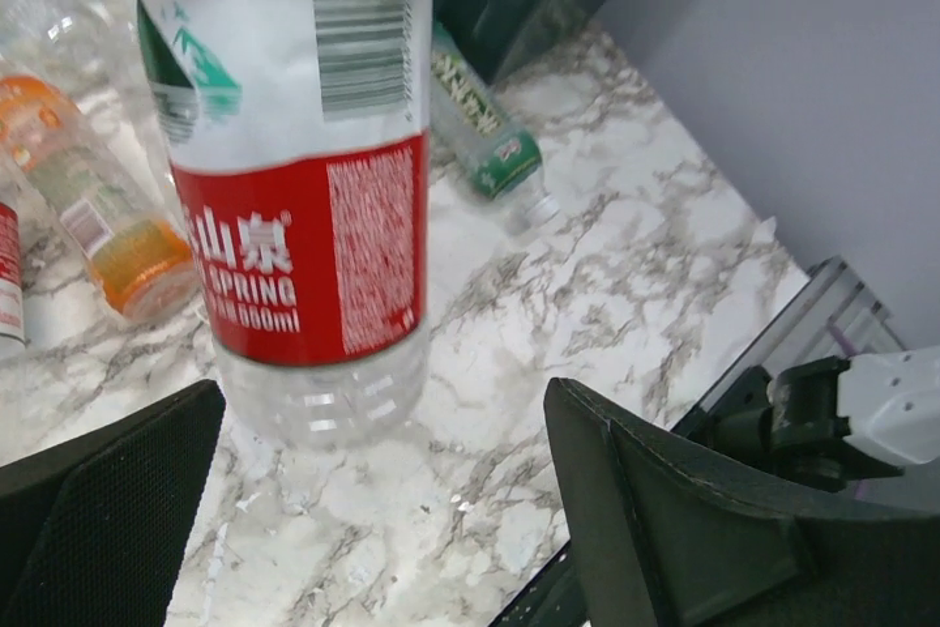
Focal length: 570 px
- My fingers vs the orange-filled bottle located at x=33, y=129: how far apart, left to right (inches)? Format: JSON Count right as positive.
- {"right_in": -9.3}
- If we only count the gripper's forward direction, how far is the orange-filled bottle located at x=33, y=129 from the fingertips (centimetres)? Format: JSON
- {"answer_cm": 25.0}
